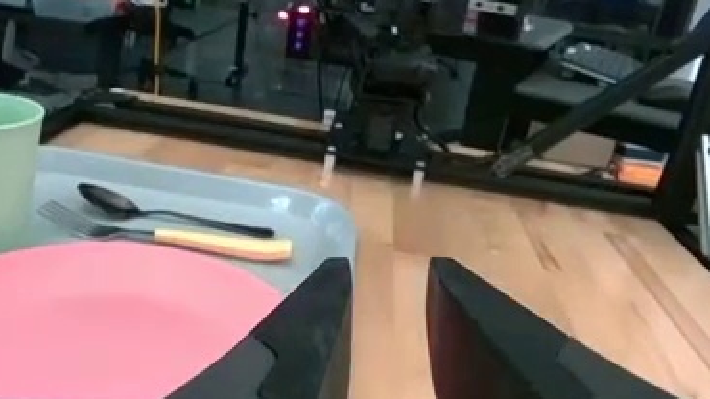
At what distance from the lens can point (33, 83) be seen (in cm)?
292.7

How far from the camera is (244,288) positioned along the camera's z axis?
1.407 feet

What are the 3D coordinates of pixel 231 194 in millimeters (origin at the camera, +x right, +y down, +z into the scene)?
(-118, -5, 587)

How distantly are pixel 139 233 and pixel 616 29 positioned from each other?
345.3 centimetres

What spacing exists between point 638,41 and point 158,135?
128.23 inches

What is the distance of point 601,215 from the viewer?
760 mm

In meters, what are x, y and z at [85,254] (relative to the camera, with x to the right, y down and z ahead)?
(-0.190, 0.038, 0.430)

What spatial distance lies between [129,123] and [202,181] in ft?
0.734

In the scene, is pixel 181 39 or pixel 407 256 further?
pixel 181 39

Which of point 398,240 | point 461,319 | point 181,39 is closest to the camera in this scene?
point 461,319

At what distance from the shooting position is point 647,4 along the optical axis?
343.1 cm

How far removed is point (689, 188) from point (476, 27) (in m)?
0.370

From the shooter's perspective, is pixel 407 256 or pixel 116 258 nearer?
pixel 116 258

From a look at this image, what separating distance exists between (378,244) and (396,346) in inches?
6.13

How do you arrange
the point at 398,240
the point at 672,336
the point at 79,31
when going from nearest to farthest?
the point at 672,336 → the point at 398,240 → the point at 79,31

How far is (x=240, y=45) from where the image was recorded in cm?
344.9

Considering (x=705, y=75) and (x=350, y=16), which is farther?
(x=705, y=75)

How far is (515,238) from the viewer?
64.9 centimetres

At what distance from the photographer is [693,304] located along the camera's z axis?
0.581m

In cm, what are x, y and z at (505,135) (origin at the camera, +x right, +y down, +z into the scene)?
(28.5, -12.3, 119.1)

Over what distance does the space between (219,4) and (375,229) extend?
10.105ft

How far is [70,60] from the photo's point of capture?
2.554 m

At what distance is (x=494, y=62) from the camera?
1.161 meters
